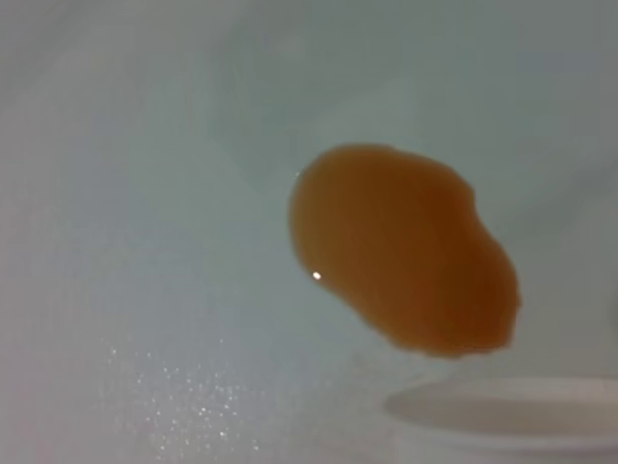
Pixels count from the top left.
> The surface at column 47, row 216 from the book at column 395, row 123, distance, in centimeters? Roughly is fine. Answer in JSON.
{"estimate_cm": null}
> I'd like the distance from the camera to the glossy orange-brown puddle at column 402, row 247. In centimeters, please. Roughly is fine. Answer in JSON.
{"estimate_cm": 24}
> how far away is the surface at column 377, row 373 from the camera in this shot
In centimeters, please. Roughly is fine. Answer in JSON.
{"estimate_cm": 24}
